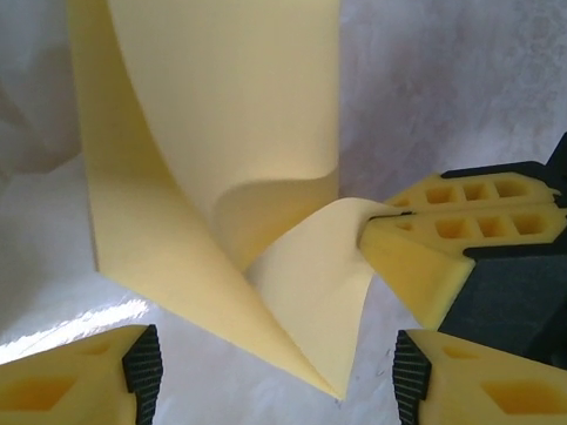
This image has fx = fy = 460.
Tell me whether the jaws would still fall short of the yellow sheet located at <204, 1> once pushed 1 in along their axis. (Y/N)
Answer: Y
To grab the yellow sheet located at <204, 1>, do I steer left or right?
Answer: left
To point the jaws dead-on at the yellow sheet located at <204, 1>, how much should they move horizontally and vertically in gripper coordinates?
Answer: 0.8 in to the left, 2.4 in up
